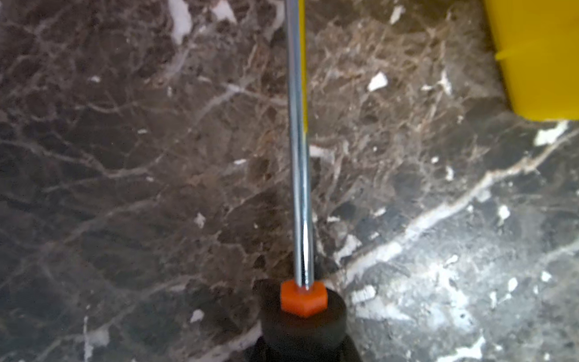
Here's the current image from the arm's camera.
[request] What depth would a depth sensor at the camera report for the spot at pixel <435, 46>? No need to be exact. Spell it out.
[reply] nine centimetres
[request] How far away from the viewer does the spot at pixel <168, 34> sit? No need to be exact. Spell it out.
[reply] nine centimetres
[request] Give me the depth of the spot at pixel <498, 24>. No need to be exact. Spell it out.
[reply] eight centimetres
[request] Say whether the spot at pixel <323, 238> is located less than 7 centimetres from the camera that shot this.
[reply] nope
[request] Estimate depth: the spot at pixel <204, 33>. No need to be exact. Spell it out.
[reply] nine centimetres
